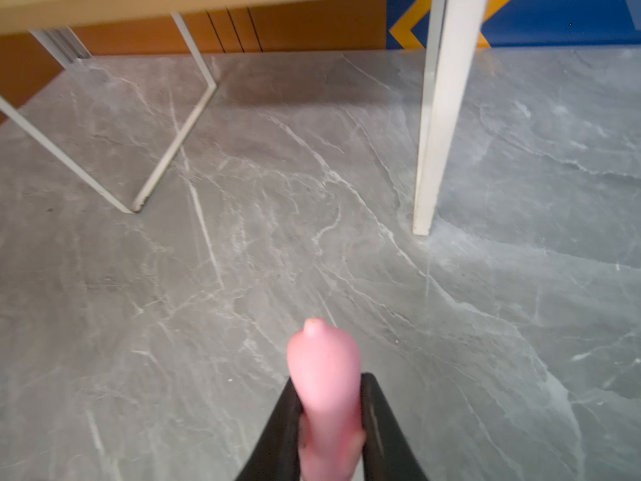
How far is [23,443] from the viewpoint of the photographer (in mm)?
197

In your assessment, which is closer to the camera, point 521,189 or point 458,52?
point 458,52

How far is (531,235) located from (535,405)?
4.19 inches

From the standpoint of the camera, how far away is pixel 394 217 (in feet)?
0.733

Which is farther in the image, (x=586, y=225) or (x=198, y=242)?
(x=198, y=242)

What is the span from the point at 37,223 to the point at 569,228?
1.664 ft

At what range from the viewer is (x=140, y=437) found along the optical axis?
18.4 cm

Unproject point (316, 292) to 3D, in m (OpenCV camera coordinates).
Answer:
(-0.003, 0.037, 0.206)

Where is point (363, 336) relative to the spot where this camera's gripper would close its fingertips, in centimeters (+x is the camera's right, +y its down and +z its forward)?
(2.7, 1.3, 8.8)

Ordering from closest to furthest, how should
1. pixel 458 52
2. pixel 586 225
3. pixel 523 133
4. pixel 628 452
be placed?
pixel 458 52 < pixel 628 452 < pixel 586 225 < pixel 523 133

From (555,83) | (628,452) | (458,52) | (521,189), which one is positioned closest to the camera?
(458,52)

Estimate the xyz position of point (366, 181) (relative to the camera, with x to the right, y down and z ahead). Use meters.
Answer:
(0.043, -0.051, 0.247)

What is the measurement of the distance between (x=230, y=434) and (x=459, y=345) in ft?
0.503

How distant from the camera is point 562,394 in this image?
0.148 m

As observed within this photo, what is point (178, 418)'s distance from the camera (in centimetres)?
18.4

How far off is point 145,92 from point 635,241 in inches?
22.30

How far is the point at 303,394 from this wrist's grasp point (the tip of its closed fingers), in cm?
1.9

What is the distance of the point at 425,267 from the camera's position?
198 mm

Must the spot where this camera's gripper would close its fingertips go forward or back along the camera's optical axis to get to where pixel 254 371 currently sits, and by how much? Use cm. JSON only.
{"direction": "forward", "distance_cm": 9.3}

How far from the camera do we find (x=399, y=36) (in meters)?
0.360

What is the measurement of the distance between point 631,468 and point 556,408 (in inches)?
1.33

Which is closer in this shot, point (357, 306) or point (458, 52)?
point (458, 52)

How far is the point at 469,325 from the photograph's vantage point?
0.174 metres

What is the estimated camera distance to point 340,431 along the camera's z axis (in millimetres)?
79

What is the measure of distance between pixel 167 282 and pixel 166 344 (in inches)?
1.99

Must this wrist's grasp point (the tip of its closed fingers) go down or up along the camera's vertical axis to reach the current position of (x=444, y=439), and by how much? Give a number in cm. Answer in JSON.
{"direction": "down", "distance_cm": 5.6}

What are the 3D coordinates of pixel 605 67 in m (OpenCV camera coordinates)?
(0.290, -0.164, 0.257)
